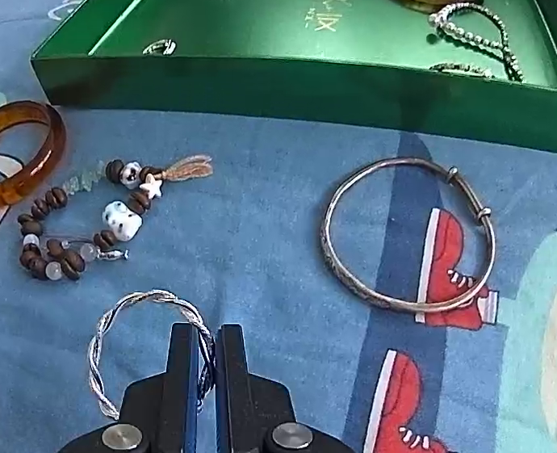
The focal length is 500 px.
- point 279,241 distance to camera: 0.197m
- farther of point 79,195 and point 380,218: Point 79,195
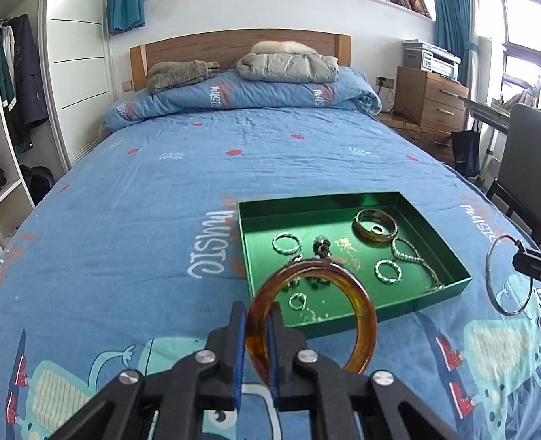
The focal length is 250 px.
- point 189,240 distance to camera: 0.359m
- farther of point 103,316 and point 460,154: Point 460,154
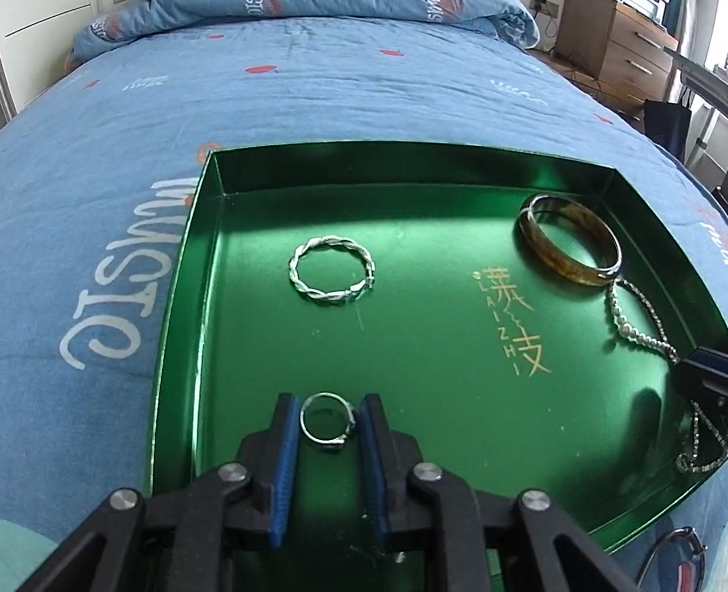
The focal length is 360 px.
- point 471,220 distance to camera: 0.208m
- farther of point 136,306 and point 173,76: Point 173,76
